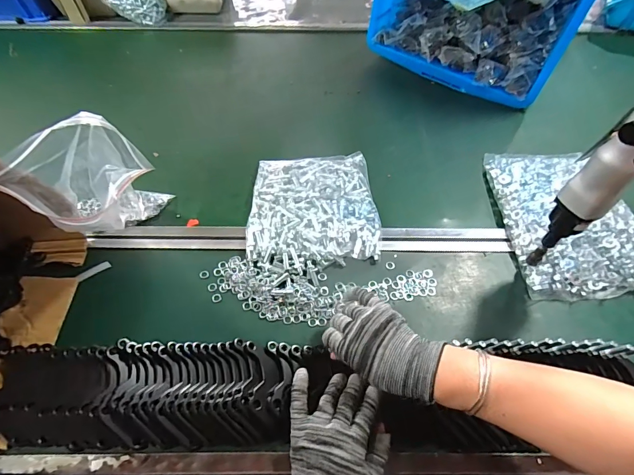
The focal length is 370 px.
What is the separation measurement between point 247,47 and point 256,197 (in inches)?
19.96

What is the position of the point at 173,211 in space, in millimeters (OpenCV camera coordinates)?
(-234, -43, 613)

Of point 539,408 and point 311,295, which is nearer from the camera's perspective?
point 539,408

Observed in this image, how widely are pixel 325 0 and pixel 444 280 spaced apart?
2.921 ft

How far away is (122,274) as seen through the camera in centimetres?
54.9

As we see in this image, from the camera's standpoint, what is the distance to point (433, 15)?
81.3 centimetres

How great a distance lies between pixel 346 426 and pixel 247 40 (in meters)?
0.898

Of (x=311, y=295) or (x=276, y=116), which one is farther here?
(x=276, y=116)

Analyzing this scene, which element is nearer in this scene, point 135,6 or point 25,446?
point 25,446

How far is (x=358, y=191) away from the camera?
614 mm

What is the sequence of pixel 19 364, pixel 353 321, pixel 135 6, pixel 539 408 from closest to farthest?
1. pixel 539 408
2. pixel 353 321
3. pixel 19 364
4. pixel 135 6

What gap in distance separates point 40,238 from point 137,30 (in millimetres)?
642

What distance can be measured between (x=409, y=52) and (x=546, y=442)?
2.509ft

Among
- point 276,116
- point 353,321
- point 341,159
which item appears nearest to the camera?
point 353,321

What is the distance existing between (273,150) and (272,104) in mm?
163

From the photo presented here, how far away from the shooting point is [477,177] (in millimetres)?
657

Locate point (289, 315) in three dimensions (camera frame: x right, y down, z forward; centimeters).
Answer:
(-3.7, 10.5, 50.9)

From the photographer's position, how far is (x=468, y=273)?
1.785 ft

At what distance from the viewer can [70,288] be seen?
0.534m

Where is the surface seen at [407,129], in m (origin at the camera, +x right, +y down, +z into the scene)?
(0.176, -0.211, 0.724)

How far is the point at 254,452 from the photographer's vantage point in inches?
16.44

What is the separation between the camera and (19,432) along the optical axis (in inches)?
16.64

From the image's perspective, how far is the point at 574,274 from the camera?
0.522 meters
